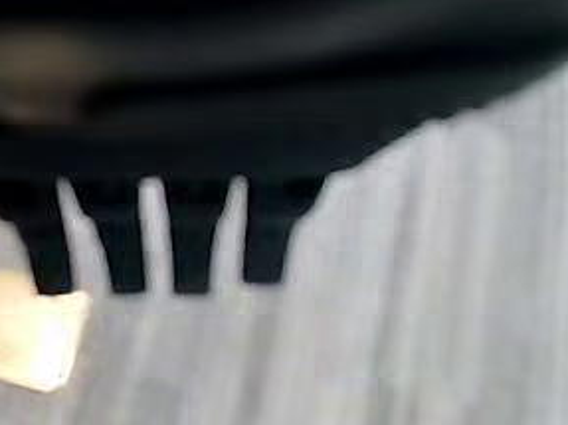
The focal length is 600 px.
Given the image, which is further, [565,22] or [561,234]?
[561,234]

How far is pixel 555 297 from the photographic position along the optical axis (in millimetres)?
756

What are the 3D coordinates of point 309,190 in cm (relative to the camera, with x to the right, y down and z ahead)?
(0.4, -0.3, 10.3)

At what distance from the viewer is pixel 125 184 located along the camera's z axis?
92 mm

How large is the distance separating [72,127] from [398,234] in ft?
2.323

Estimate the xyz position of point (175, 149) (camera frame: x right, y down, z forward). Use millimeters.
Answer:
(-12, -7, 68)

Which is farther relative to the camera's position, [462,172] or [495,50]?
[462,172]

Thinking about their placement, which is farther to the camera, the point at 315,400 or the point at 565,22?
the point at 315,400

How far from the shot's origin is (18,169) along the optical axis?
0.070 metres

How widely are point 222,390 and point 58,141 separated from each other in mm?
589

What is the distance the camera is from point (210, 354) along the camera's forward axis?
0.633 meters

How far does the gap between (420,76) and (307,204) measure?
0.049m

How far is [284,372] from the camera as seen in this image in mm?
643

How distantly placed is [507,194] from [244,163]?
0.788m

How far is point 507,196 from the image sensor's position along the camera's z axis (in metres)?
0.808

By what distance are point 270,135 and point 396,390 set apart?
25.24 inches

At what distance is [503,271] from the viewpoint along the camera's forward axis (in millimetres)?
758

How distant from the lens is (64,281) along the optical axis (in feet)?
0.411

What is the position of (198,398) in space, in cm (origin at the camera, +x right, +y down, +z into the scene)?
(-8.9, 19.7, 60.9)

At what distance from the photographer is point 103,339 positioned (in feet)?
2.010
